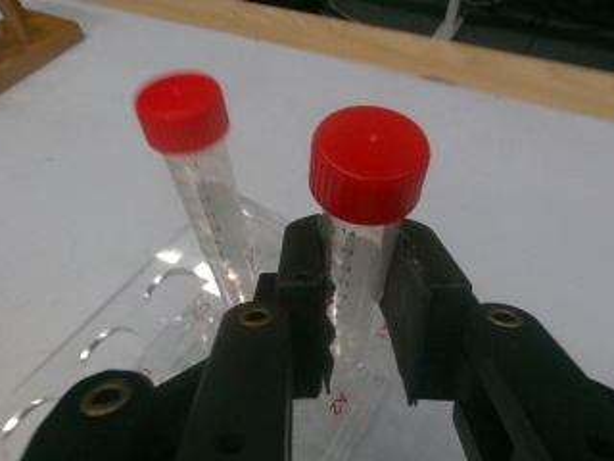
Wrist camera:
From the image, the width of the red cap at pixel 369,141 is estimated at 0.6 inches.
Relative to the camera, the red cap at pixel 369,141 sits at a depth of 2.3 inches.
